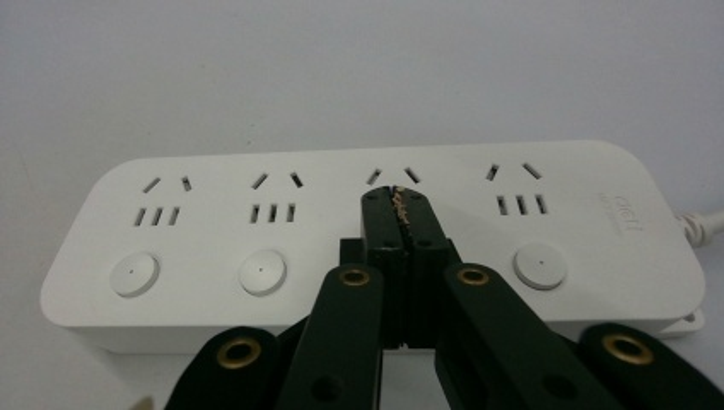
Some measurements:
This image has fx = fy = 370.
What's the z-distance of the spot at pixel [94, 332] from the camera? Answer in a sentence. The camera's distance to the spot at pixel [94, 332] comes out to 11.2 centimetres.
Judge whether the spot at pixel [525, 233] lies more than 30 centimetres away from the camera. No
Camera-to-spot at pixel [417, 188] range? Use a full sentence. The distance from the camera to the spot at pixel [417, 188] is 12.9 centimetres.
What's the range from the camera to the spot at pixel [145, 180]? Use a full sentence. The spot at pixel [145, 180] has a depth from the camera of 14.1 centimetres.
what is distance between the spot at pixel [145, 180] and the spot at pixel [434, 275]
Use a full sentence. The straight-line distance between the spot at pixel [145, 180] and the spot at pixel [434, 275] is 11.9 centimetres.
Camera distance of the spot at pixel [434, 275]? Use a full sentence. From the viewpoint of this photo, the spot at pixel [434, 275] is 7.7 centimetres away.
